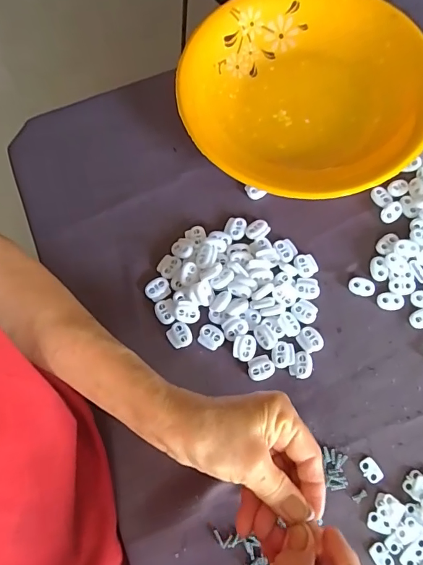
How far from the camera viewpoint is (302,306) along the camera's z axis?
1.184 feet

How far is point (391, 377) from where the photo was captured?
0.34 meters

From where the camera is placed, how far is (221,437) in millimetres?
249

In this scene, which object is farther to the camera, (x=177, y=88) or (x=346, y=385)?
(x=177, y=88)

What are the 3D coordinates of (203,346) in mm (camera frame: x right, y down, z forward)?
(-6, 55, 360)

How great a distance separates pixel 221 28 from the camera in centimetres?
43.3

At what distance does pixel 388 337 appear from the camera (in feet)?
1.15

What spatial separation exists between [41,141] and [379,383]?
15.60 inches

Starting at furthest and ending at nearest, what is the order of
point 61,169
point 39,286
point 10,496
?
1. point 61,169
2. point 39,286
3. point 10,496

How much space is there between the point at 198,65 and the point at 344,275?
0.824 ft

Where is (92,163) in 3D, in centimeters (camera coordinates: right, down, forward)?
(-11.5, -11.7, 42.1)

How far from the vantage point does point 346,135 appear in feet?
1.32

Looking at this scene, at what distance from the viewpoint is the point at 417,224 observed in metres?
0.37

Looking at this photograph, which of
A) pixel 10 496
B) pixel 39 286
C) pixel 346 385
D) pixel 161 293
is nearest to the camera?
pixel 10 496

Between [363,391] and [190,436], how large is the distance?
165mm

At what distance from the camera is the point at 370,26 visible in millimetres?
422

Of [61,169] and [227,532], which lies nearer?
[227,532]

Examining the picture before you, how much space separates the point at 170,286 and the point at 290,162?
163 millimetres

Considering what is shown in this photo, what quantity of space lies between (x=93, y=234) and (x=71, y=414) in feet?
0.56

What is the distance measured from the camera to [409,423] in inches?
12.94

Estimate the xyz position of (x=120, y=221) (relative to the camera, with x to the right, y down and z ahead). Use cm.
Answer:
(-8.5, -5.8, 40.5)

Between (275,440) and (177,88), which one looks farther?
(177,88)

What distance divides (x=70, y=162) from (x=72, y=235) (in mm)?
76
